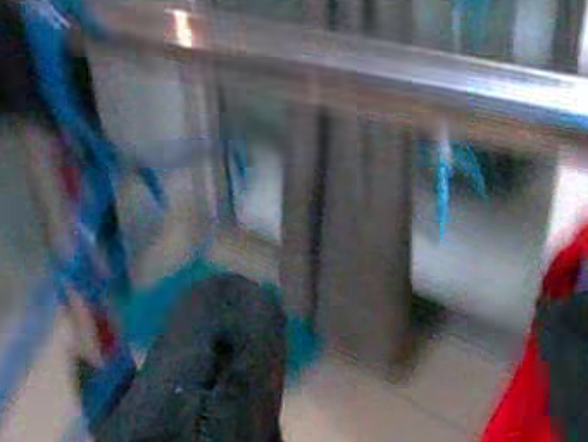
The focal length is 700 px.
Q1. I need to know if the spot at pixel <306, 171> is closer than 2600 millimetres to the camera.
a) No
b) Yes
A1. b)

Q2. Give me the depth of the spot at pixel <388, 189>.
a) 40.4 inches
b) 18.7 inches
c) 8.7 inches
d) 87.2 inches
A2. a)

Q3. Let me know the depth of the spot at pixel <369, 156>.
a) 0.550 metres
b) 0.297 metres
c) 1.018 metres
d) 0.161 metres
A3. c)

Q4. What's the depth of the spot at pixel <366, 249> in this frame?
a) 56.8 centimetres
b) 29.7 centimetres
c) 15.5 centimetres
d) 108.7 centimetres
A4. d)

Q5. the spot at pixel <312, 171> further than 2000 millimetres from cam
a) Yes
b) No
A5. b)

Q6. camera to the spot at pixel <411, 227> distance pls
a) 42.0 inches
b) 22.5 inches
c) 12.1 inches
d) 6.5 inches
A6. a)

